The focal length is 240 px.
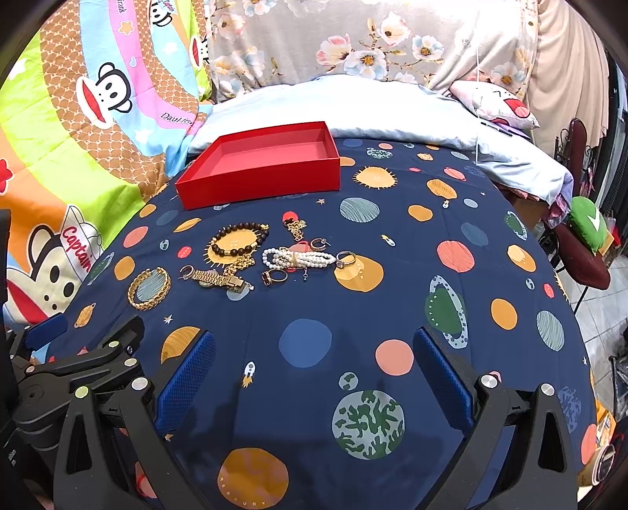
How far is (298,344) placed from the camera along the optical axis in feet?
0.606

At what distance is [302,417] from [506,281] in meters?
0.243

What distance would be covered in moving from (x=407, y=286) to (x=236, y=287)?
16.0 cm

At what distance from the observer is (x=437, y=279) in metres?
0.217

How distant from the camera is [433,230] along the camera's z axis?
0.268 meters

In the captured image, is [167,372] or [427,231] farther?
[427,231]

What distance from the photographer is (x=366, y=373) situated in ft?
0.538

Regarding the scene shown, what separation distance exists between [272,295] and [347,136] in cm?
42.9

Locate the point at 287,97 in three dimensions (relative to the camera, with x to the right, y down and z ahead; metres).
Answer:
(-0.119, -0.707, 0.851)

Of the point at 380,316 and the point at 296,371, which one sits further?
the point at 380,316

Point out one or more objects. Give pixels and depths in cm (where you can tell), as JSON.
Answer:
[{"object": "gold chain bangle", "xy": [149, 288]}, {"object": "dark bead bracelet", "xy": [240, 239]}, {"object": "gold watch", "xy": [214, 279], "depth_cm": 23.0}, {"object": "empty red box", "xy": [259, 165]}, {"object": "green cushion", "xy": [587, 224]}, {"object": "pearl bracelet", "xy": [300, 258]}]

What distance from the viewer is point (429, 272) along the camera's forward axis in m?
0.224

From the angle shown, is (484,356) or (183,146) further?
(183,146)

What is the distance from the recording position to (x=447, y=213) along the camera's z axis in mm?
292

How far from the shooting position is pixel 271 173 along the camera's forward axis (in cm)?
30.3

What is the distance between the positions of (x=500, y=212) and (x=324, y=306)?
0.319m

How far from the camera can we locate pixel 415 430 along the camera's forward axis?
0.128 m

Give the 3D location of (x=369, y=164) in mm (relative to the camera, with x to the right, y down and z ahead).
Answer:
(95, -176, 396)
